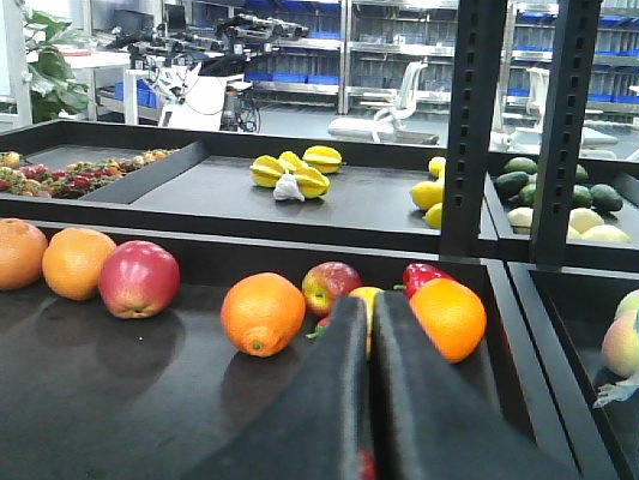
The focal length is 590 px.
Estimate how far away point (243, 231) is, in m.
0.95
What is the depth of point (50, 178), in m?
1.29
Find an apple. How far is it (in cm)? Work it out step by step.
Pixel: (139, 280)
Edges: (139, 240), (139, 318)
Apparent span = 318 − 240 = 78 px
Physical span ≈ 9.6 cm
Depth = focal length × physical span ÷ apparent span = 590 × 9.6 ÷ 78 = 72.6 cm
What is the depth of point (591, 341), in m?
0.76
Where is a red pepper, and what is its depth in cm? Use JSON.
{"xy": [416, 274], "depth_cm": 78.0}
